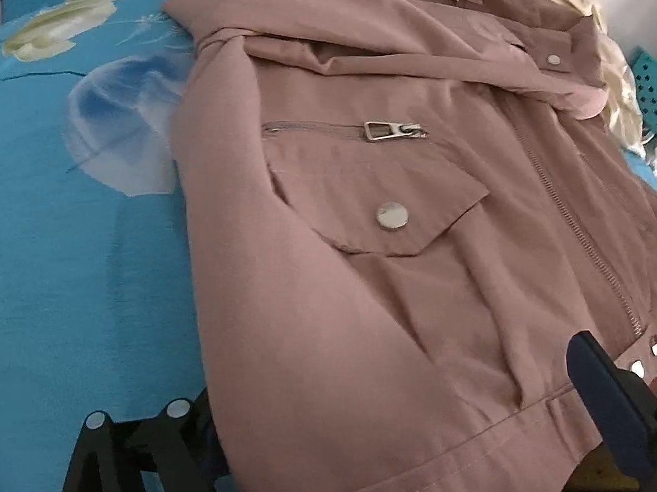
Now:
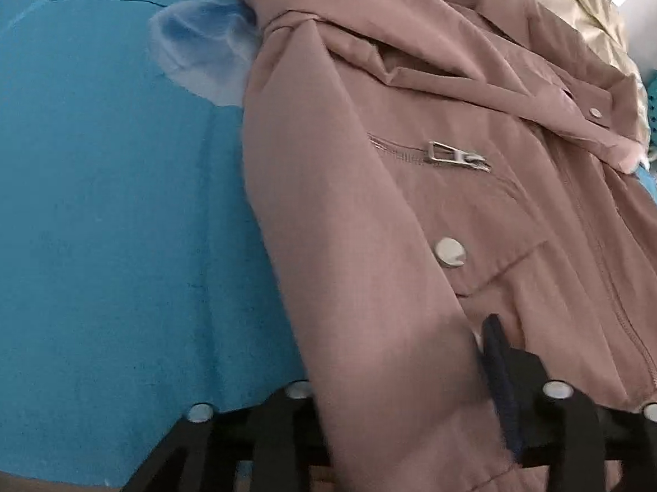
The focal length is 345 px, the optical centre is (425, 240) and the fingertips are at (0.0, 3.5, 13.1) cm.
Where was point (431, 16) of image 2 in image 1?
[363, 4]
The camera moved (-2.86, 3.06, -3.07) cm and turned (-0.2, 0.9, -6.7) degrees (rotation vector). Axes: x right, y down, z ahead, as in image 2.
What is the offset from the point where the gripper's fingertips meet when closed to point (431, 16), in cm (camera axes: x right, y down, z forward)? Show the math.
Match in image 1: (363, 4)
Lens distortion: too large to triangulate
Estimated depth ~ 21.2 cm
Right of the camera ~ 0.4 cm
Down from the camera ~ -16.3 cm
Offset = (right, down, depth) - fingertips = (0.4, -16.3, 21.2) - (0.0, 3.5, 13.1) = (0.4, -19.8, 8.1) cm
Between the fingers? no
